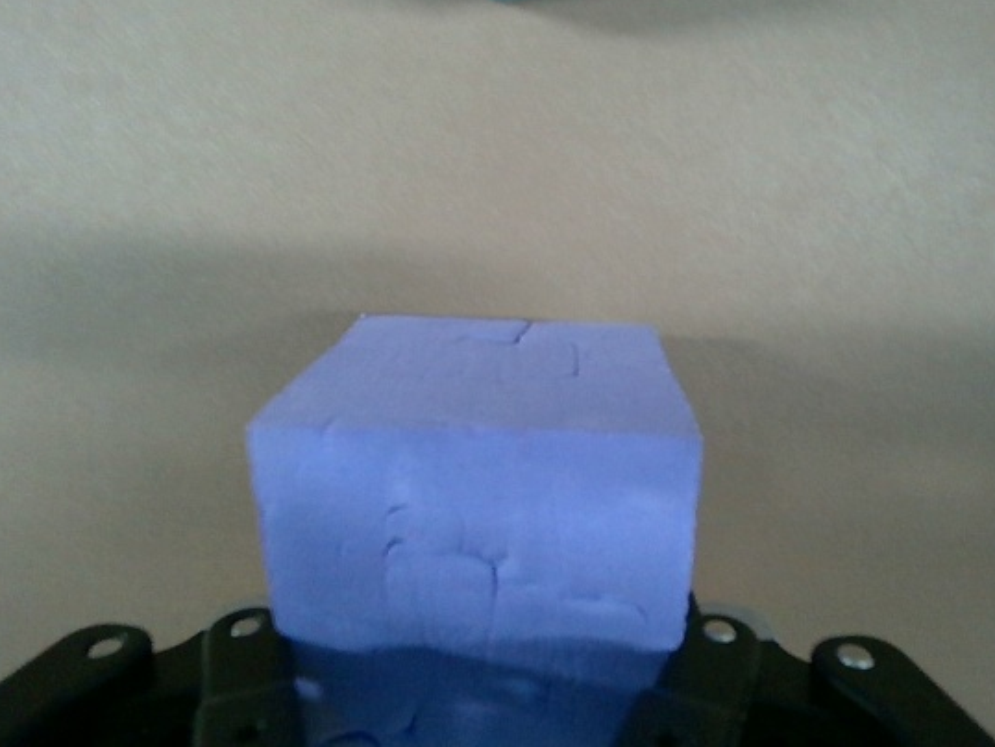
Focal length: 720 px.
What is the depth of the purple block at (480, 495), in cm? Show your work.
Physical span ≈ 6.5 cm
Edge pixels: (253, 486), (695, 504)
Span in the image = sqrt((695 - 253)^2 + (504 - 486)^2) = 442 px
Distance from the camera = focal length * physical span / span in the image = 720 * 6.5 / 442 = 10.6 cm
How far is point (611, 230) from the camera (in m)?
0.18
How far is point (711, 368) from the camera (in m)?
0.19
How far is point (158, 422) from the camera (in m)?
0.19
